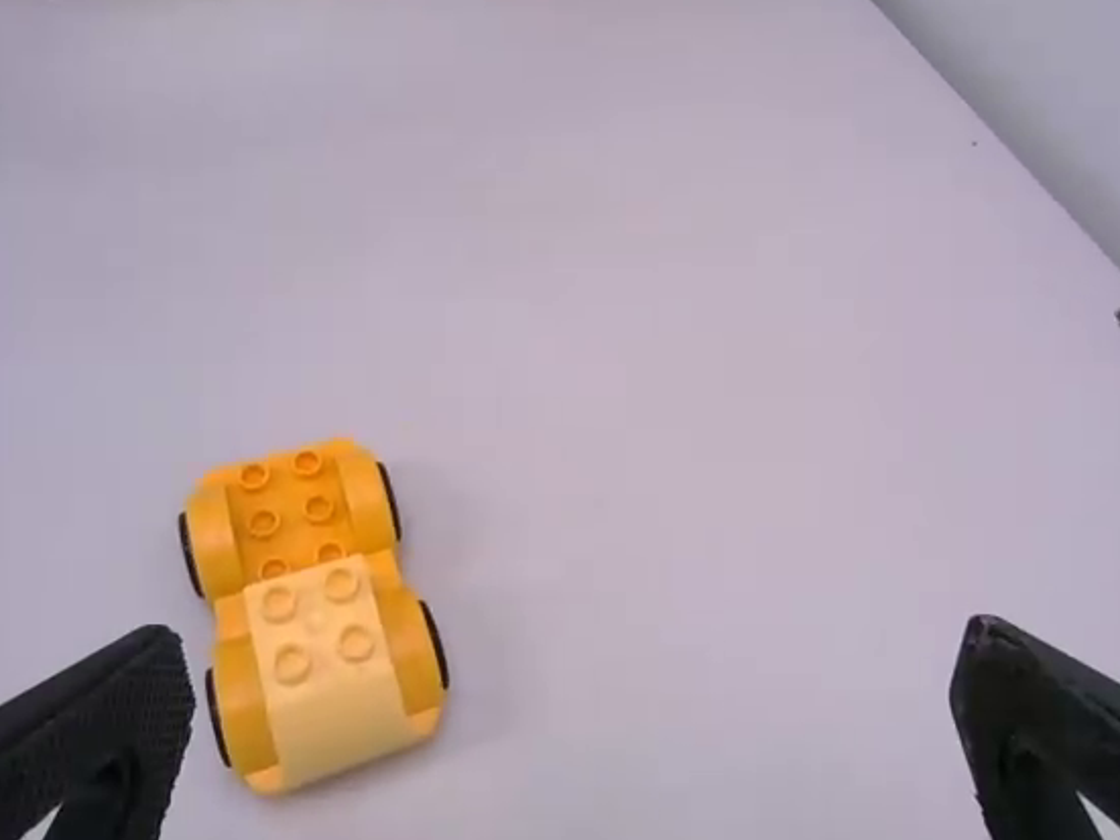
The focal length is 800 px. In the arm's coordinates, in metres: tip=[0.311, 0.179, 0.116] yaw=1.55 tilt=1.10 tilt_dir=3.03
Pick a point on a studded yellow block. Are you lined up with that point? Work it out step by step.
Studded yellow block: at (328, 678)
Where the gripper would land if it went straight down: (470, 834)
Offset right in the image ≈ -0.041 m
Offset up in the image ≈ 0.029 m
Image right, in the arm's axes = (cos(yaw), sin(yaw)) = (cos(1.55), sin(1.55)) = (0.021, 1.000)
Image up, in the arm's axes = (-sin(yaw), cos(yaw)) = (-1.000, 0.021)
Move = offset right × image right + offset up × image up = -0.041 × (0.021, 1.000) + 0.029 × (-1.000, 0.021) = (-0.030, -0.040) m
New position = tip + move = (0.311, 0.179) + (-0.030, -0.040) = (0.281, 0.139) m
Length of the move = √((-0.030)² + (-0.040)²) = 0.050 m
Lined up (within 0.02 m)? 0.050 ≥ 0.02, so no
